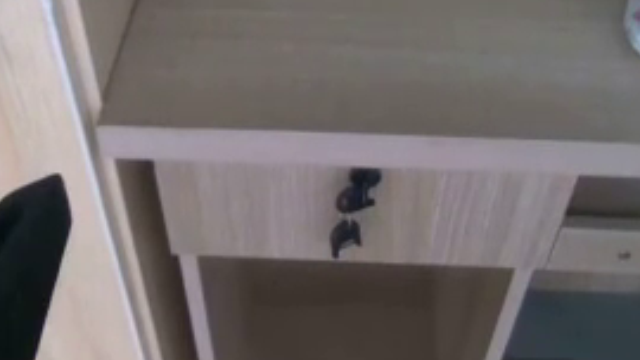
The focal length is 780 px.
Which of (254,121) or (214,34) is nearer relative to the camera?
(254,121)

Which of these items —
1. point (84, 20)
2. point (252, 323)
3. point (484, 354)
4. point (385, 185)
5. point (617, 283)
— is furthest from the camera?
point (617, 283)

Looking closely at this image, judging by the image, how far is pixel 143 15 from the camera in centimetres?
56.8

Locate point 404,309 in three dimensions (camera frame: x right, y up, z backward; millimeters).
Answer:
(117, -182, -1069)

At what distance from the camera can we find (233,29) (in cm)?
55.9

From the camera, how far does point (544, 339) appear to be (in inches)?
45.76

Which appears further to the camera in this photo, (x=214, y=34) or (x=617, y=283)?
(x=617, y=283)

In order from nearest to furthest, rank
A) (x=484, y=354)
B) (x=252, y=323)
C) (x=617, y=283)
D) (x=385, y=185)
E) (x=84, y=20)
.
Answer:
(x=84, y=20)
(x=385, y=185)
(x=484, y=354)
(x=252, y=323)
(x=617, y=283)

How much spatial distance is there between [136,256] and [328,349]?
492mm

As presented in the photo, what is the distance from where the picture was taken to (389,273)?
3.633ft

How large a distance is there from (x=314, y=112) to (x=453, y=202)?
0.402ft

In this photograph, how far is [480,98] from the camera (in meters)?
0.519

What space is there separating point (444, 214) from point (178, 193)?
19.0cm

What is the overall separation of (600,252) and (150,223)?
348mm

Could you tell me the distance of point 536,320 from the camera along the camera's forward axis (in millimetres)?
1184

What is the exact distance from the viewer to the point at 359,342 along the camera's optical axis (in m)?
1.030

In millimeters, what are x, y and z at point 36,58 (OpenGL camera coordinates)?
(-165, 70, -449)

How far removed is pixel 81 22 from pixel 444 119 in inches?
9.11

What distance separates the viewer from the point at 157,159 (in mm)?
521

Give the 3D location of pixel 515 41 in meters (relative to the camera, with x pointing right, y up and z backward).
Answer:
(0.139, 0.097, -0.562)

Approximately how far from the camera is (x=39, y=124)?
0.484 metres

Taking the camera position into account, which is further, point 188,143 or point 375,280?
point 375,280

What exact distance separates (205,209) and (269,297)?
0.531 metres
